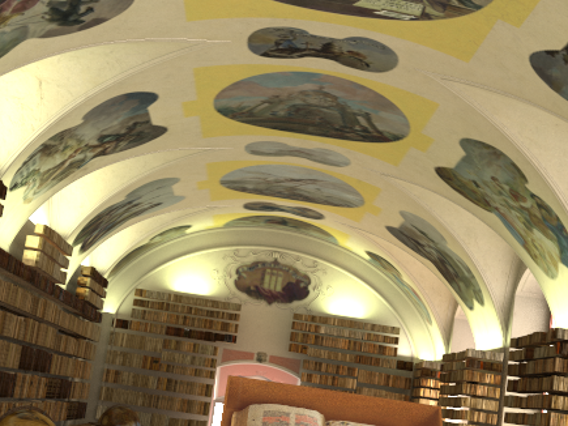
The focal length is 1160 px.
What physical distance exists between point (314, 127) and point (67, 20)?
880 cm

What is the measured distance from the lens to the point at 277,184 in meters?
30.4

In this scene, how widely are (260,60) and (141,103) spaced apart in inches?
110

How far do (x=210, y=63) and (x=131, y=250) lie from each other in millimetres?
17104

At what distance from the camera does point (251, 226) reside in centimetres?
3773

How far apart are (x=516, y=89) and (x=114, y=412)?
11.3 meters

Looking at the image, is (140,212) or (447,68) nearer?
(447,68)

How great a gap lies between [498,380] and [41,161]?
12324 mm

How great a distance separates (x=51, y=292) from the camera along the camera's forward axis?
2566cm

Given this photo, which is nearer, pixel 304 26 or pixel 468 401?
pixel 304 26

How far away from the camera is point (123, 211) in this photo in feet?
97.4

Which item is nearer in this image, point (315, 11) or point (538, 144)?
point (315, 11)

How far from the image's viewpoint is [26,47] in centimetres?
1590

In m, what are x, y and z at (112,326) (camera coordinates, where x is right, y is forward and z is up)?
(-5.35, 36.28, -3.52)

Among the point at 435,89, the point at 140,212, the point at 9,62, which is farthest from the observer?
the point at 140,212

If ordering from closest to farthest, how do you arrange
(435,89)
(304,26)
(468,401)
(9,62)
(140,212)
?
1. (9,62)
2. (304,26)
3. (435,89)
4. (468,401)
5. (140,212)

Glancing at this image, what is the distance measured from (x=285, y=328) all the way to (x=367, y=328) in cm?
269

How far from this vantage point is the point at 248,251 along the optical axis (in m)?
37.7

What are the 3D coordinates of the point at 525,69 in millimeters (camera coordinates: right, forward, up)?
(3410, 16322, 2022)

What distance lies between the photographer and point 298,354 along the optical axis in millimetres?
37194

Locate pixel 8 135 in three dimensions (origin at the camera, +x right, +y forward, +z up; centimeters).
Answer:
(-472, 1974, 133)

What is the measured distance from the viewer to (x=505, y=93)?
17541 millimetres

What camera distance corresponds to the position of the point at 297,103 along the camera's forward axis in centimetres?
2201
